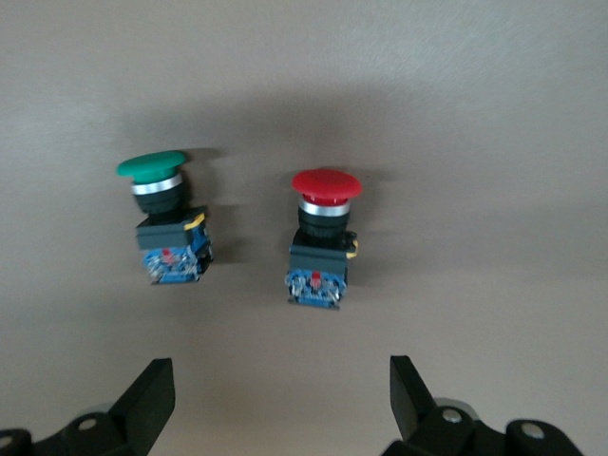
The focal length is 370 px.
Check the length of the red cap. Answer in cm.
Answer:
3.8
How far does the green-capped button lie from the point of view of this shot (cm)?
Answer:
20.9
